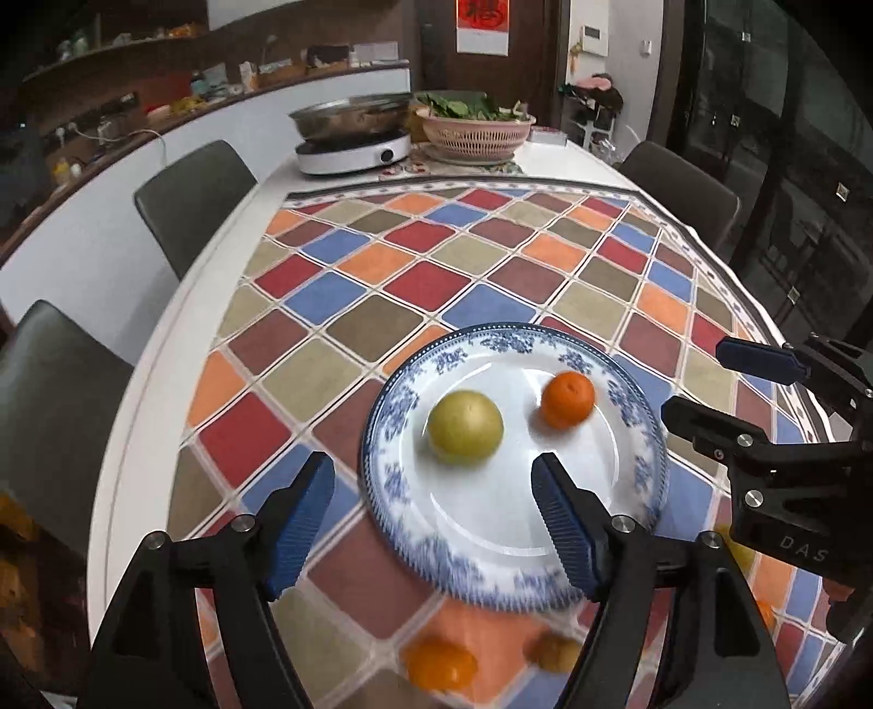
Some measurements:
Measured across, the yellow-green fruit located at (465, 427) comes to 5 cm.
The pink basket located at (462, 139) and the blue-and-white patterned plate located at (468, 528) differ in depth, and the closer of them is the blue-and-white patterned plate.
